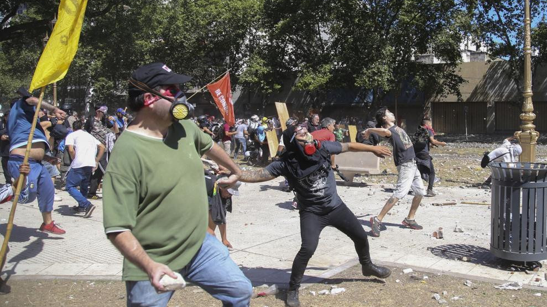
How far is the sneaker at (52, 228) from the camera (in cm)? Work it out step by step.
Edge pixels: (39, 227), (65, 231)
True size parallel to the image plane ≈ 36.4 cm
Size in pixels = √((65 - 39)² + (231 - 227)²) = 26 px
Focal length ≈ 520 px
Depth = focal length · true size / size in pixels = 520 · 36.4 / 26 = 728.0 cm
